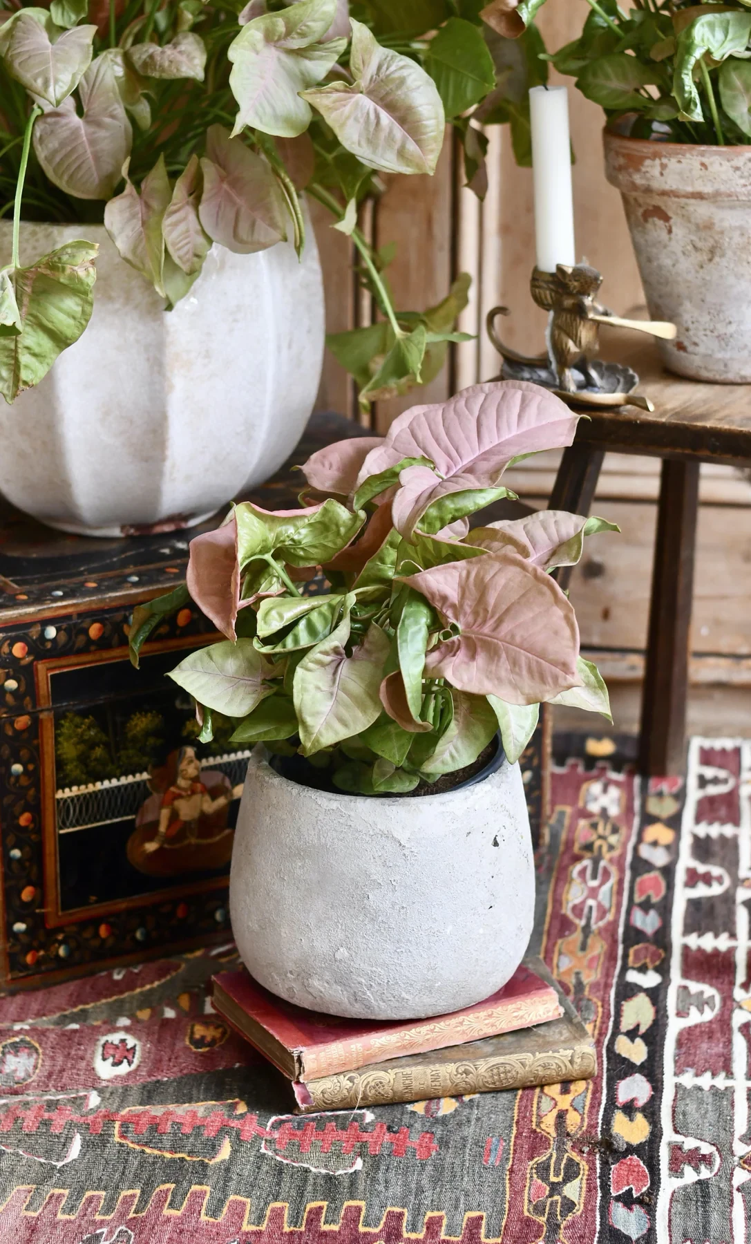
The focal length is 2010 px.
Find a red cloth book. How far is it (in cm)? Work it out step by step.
Pixel: (369, 1039)
Opposite edges: (235, 1029), (561, 1014)
Size in pixels = √((561 − 235)² + (1029 − 1014)²) = 326 px
Actual size ≈ 18.8 cm
Distance = focal length × actual size ÷ size in pixels = 2010 × 18.8 ÷ 326 = 115.9 cm
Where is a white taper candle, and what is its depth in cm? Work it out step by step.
Pixel: (552, 175)
Opposite edges: (547, 88), (555, 270)
Size in pixels = √((555 − 547)² + (270 − 88)²) = 182 px
Actual size ≈ 11.0 cm
Distance = focal length × actual size ÷ size in pixels = 2010 × 11.0 ÷ 182 = 121.5 cm
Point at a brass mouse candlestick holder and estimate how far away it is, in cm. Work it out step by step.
Pixel: (576, 341)
Opposite edges: (531, 279), (643, 408)
Size in pixels = √((643 − 531)² + (408 − 279)²) = 171 px
Actual size ≈ 10.4 cm
Distance = focal length × actual size ÷ size in pixels = 2010 × 10.4 ÷ 171 = 122.2 cm
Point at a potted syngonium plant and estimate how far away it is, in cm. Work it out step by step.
Pixel: (390, 704)
Opposite edges: (354, 1013), (424, 406)
Size in pixels = √((424 − 354)² + (1013 − 406)²) = 611 px
Actual size ≈ 33.7 cm
Distance = focal length × actual size ÷ size in pixels = 2010 × 33.7 ÷ 611 = 110.9 cm
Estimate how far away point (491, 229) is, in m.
1.522
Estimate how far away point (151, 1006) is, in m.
1.257
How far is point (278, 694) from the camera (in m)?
1.135
